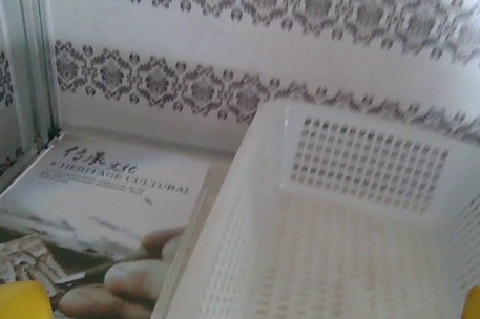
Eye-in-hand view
I want to add a text label beside the booklet at pixel x=81, y=225 on its side away from the gripper. Should it go to the right or left of the booklet at pixel x=81, y=225?
=> Left.
From the camera's perspective, should a hand pushing the booklet at pixel x=81, y=225 sideways away from the gripper start on its right or left side?
=> Right.
Looking at a transparency of this image from the side where it reads correctly, is the white basket at pixel x=364, y=288 to the right or left?
=> Right.
